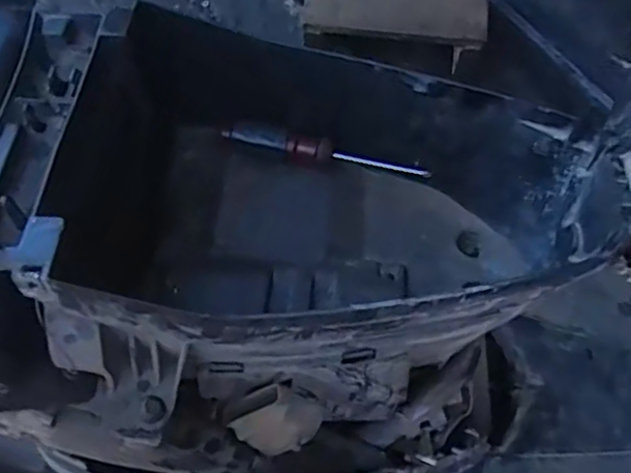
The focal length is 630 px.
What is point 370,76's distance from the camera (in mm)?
497

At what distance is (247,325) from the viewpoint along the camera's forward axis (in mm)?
379

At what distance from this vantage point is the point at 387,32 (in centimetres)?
108.8

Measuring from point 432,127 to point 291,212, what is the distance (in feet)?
0.47

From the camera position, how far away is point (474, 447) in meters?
0.61

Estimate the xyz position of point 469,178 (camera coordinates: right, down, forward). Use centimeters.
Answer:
(13.4, -5.1, 55.1)

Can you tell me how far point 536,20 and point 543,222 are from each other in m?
0.80

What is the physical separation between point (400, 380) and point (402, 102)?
0.718 feet

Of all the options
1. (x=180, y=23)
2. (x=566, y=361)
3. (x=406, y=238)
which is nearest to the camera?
(x=180, y=23)

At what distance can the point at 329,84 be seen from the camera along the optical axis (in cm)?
53.1

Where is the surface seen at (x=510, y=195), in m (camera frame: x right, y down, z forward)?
(0.165, -0.035, 0.535)

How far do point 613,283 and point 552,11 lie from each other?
571 millimetres

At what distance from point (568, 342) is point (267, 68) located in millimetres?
527

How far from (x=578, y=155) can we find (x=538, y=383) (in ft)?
1.23

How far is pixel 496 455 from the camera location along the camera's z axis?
2.287ft

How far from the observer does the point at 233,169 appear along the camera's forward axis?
0.58 meters

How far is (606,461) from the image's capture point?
0.71 metres

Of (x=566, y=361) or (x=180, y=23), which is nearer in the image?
(x=180, y=23)

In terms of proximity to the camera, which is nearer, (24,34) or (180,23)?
(24,34)

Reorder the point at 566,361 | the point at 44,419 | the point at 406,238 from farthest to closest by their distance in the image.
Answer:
the point at 566,361 > the point at 406,238 > the point at 44,419

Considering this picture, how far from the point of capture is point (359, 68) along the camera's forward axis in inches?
19.50

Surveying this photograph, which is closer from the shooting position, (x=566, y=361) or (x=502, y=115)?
(x=502, y=115)

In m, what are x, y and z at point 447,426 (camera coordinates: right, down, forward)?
(0.117, 0.169, 0.560)
